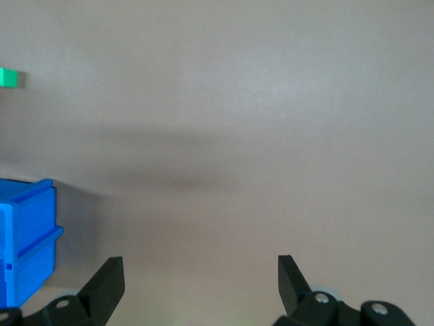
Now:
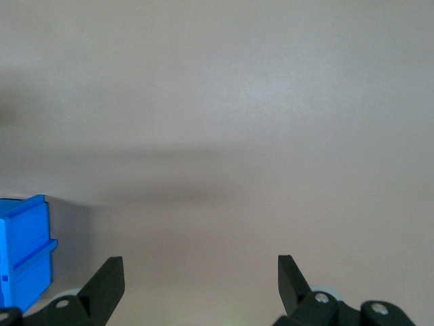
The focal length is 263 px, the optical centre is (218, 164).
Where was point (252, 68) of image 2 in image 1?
[287, 63]
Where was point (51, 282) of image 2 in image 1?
[54, 271]
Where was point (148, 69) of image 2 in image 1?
[175, 54]
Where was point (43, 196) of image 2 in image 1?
[51, 181]
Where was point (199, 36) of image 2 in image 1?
[234, 23]
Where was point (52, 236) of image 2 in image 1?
[58, 223]
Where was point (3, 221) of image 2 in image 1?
[10, 206]
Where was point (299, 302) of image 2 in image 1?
on the gripper
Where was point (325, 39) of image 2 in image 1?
[369, 38]
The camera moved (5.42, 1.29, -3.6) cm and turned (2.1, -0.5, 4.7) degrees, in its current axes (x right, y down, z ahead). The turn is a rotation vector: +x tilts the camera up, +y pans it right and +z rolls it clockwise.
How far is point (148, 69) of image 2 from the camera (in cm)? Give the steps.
In image 1: (175, 54)
Lens distortion: small
Without the rotation = (175, 54) rotated by (-2.1, 0.5, -4.7) degrees = (170, 69)
Disparity in x = 170 − 148 = 22 px
Pixels from centre = 170 − 218 = -48 px
Depth = (focal length × move right − pixels from centre × move ahead) / disparity = (263 × 5.42 − (-48) × (-3.6)) / 22 = (1425.46 − 172.8) / 22 = 1252.66 / 22 = 56.9 cm
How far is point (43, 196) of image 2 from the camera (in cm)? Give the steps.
In image 1: (51, 181)
Lens distortion: small
Without the rotation = (51, 181) rotated by (-2.1, 0.5, -4.7) degrees = (56, 204)
Disparity in x = 56 − 43 = 13 px
Pixels from centre = 56 − 218 = -162 px
Depth = (focal length × move right − pixels from centre × move ahead) / disparity = (263 × 5.42 − (-162) × (-3.6)) / 13 = (1425.46 − 583.2) / 13 = 842.26 / 13 = 64.8 cm
